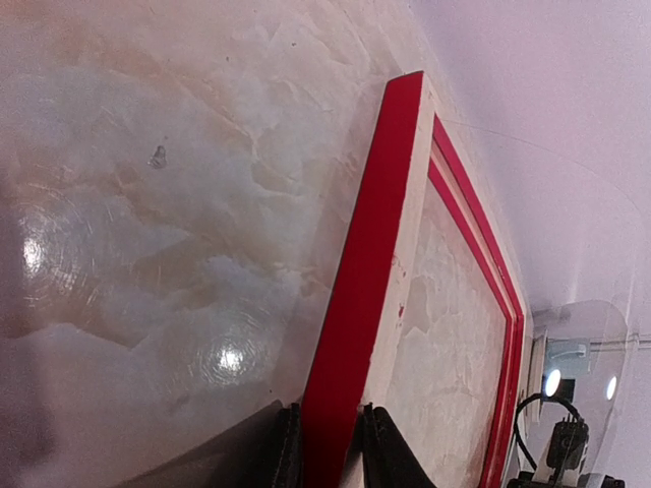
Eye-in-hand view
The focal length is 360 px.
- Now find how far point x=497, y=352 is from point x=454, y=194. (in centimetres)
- 21.1cm
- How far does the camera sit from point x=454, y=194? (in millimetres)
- 206mm
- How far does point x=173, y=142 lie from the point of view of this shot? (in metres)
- 0.076m
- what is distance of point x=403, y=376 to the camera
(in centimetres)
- 15.6cm
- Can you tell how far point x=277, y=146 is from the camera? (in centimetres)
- 10.3cm
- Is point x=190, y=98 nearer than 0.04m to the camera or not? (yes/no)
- No
